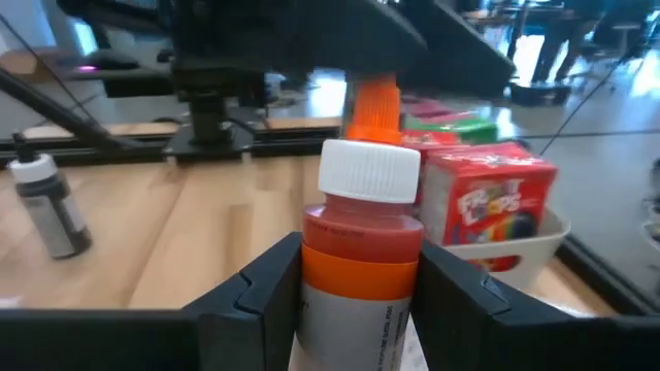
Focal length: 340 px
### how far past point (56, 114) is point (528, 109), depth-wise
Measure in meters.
3.05

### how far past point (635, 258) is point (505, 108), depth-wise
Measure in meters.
2.01

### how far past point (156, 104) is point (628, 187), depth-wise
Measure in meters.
1.37

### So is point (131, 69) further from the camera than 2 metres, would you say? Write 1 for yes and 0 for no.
0

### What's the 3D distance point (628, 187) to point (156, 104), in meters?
2.70

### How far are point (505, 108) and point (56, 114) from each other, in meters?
3.93

